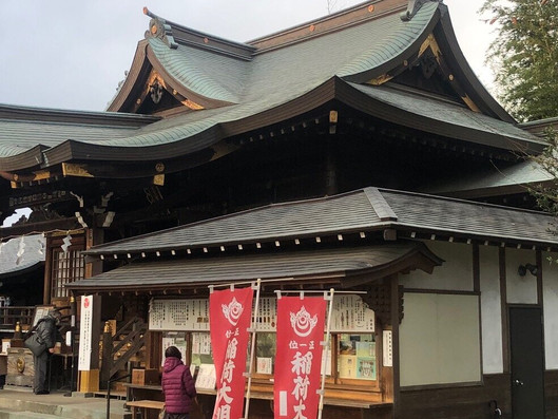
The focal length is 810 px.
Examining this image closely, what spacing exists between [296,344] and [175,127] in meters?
10.3

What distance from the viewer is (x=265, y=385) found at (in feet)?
36.5

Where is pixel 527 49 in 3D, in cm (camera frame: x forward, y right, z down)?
(2215, 692, -445)

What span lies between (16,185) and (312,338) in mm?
9957

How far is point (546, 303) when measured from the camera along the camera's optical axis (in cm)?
1210

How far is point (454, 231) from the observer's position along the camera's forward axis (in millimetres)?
9829

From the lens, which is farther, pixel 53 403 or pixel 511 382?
pixel 53 403

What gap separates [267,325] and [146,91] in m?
9.13

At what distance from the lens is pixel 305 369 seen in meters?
7.07

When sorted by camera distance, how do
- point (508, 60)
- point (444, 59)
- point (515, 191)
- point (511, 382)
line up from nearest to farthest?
1. point (511, 382)
2. point (515, 191)
3. point (444, 59)
4. point (508, 60)

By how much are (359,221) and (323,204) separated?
2168mm

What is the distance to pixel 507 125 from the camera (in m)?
17.3

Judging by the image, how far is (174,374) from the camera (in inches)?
408

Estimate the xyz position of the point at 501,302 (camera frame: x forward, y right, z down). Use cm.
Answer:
(1133, 314, 131)

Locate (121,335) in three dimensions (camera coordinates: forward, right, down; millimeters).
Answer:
(12828, -2455, 1962)

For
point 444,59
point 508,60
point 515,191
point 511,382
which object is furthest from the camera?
point 508,60

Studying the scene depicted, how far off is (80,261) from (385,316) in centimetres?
992

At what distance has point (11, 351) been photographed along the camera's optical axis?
1821cm

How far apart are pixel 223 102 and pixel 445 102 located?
4.63 metres

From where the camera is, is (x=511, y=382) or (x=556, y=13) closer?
(x=511, y=382)

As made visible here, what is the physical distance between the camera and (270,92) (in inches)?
675

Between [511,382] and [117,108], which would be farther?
[117,108]

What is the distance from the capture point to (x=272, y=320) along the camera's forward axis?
11175 mm
